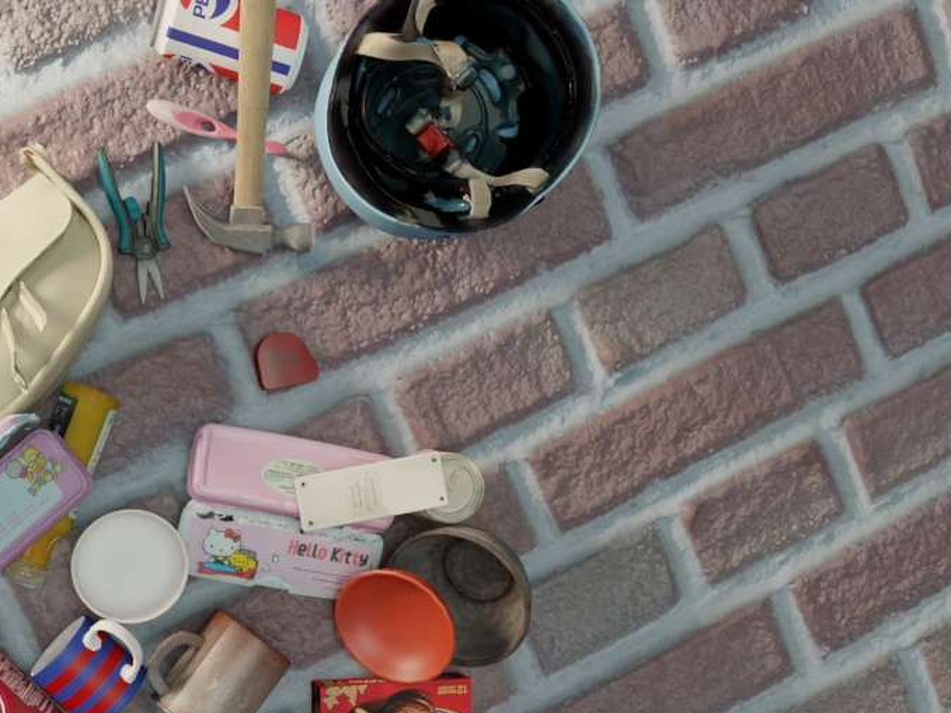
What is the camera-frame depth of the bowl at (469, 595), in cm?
122.9
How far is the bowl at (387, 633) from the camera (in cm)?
121.8
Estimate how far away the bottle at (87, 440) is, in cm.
116.0
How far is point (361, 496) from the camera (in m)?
1.174
